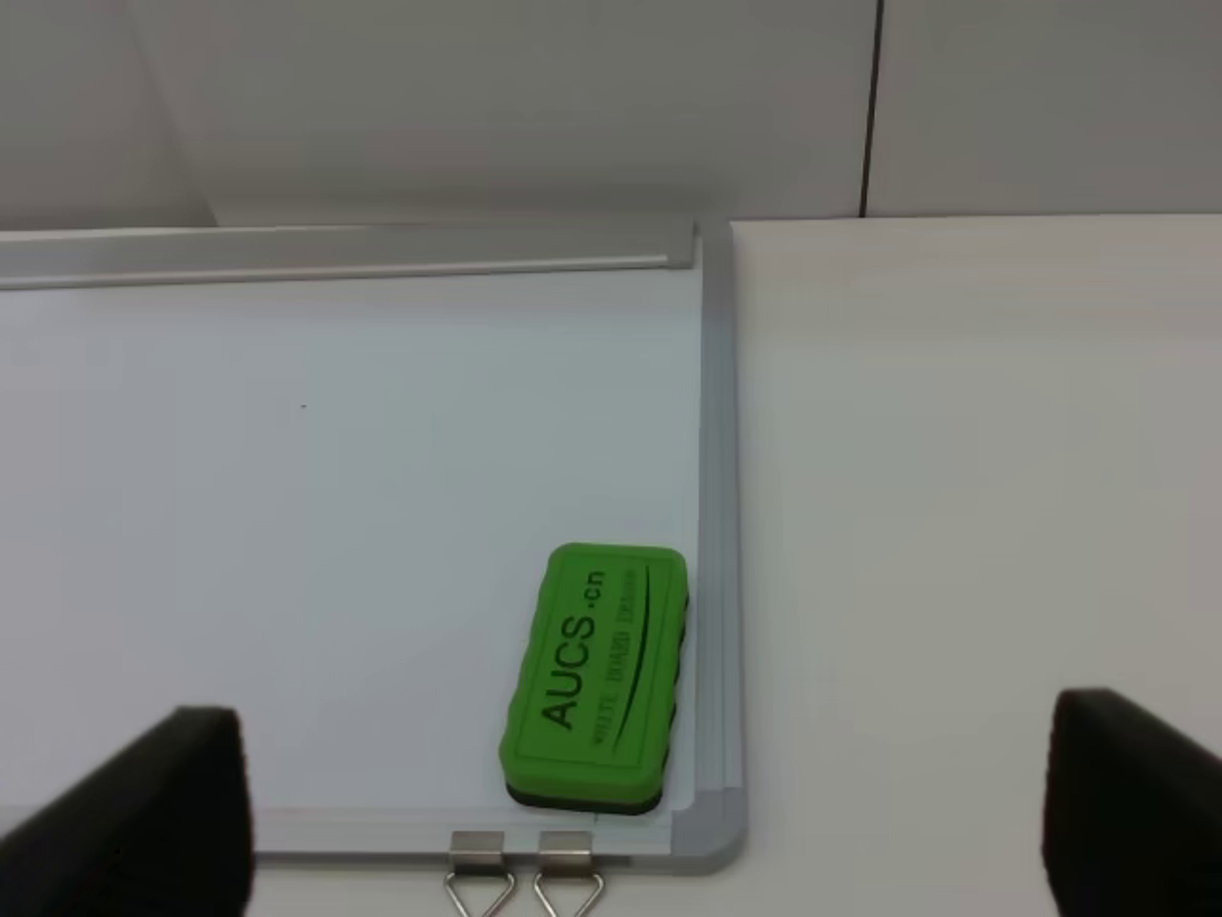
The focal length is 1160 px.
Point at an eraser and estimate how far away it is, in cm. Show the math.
Pixel: (592, 682)
Opposite edges: (522, 663), (676, 690)
Size in the image = √((676 − 522)² + (690 − 663)²) = 156 px
True size ≈ 5.8 cm
Depth = focal length × true size ÷ size in the image = 1160 × 5.8 ÷ 156 = 43.1 cm
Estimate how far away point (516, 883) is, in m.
0.398
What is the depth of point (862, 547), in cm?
48.1
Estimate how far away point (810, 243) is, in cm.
62.3
